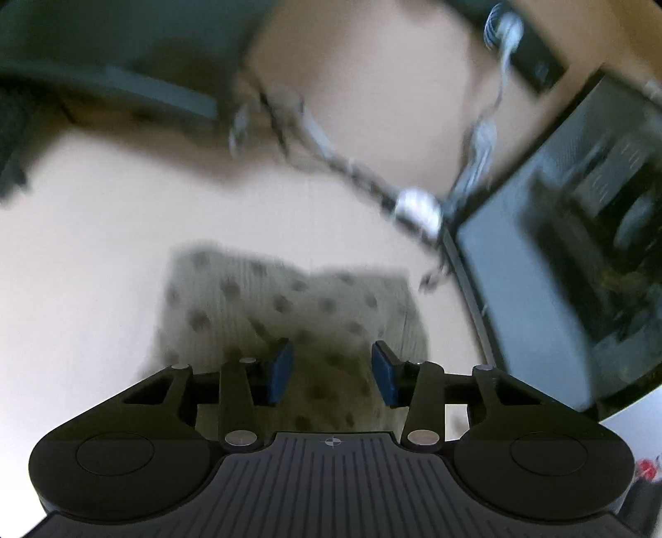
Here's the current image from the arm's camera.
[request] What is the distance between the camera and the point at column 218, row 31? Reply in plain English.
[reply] Roughly 6.0 inches from the viewpoint.
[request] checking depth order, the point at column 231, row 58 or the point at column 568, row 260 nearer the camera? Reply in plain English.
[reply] It's the point at column 231, row 58.
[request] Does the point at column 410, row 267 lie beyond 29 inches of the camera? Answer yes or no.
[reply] no
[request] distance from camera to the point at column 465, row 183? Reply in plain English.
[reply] Roughly 18.5 inches.
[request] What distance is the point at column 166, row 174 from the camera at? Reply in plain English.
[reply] Somewhere near 9.9 inches.
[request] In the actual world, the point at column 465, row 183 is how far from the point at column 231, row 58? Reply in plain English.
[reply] Around 16.6 inches.
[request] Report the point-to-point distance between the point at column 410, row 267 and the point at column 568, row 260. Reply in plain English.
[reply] Estimated: 7.9 inches.
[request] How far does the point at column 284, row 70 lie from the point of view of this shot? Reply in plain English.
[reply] About 13.4 inches from the camera.
